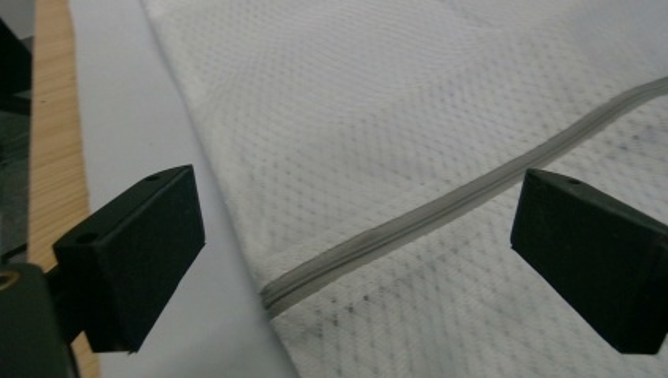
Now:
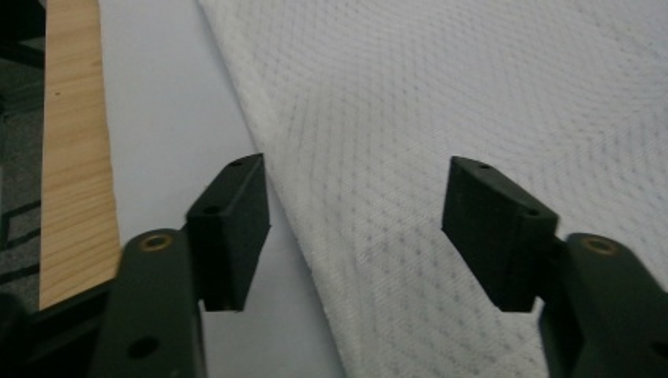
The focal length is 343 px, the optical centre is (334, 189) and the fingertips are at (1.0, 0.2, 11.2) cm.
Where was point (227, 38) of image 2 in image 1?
[169, 43]
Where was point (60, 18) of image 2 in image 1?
[45, 48]
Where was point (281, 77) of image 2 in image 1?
[211, 67]
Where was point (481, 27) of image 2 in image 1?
[366, 19]
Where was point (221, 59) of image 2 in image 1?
[166, 59]
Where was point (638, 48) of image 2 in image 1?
[479, 21]
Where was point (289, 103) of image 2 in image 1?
[216, 83]
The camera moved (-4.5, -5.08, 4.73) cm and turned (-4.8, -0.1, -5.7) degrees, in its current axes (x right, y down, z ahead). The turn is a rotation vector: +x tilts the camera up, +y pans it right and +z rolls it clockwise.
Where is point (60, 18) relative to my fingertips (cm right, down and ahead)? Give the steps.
Same point in image 1: (45, 48)
Lens distortion: small
Corrected for the turn = (45, 48) rotated by (4.8, 0.1, 5.7) degrees = (51, -16)
Shift in y = -16 - 18 = -34 px
Pixels from centre = -16 - 189 = -205 px
Depth = (focal length * move down - pixels from centre * move ahead) / shift = (343 * (-5.08) - (-205) * 4.73) / (-34) = (-1742.44 - (-969.65)) / (-34) = -772.79 / (-34) = 22.7 cm
Right of the camera: about -18.3 cm
Down from the camera: about -11.5 cm
From the fingertips = (right, down, depth) - fingertips = (-18.3, -11.5, 22.7) - (1.0, 0.2, 11.2) = (-19.3, -11.7, 11.5) cm
If I closed now, would that point be between the fingertips? no
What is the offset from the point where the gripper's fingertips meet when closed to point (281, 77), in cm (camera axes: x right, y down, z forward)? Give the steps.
Same point in image 1: (211, 67)
Lens distortion: small
Corrected for the turn = (211, 67) rotated by (4.8, 0.1, 5.7) degrees = (222, 21)
Shift in x = 222 - 281 = -59 px
Pixels from centre = 222 - 334 = -112 px
Depth = (focal length * move right - pixels from centre * move ahead) / shift = (343 * (-4.5) - (-112) * 4.73) / (-59) = (-1543.5 - (-529.76)) / (-59) = -1013.74 / (-59) = 17.2 cm
Right of the camera = (x - centre x) * depth / focal length = (281 - 334) * 17.2 / 343 = -2.7 cm
Down from the camera = (y - centre y) * depth / focal length = (77 - 189) * 17.2 / 343 = -5.6 cm
From the fingertips = (right, down, depth) - fingertips = (-2.7, -5.6, 17.2) - (1.0, 0.2, 11.2) = (-3.7, -5.8, 6.0) cm
If I closed now, would that point be between the fingertips? no
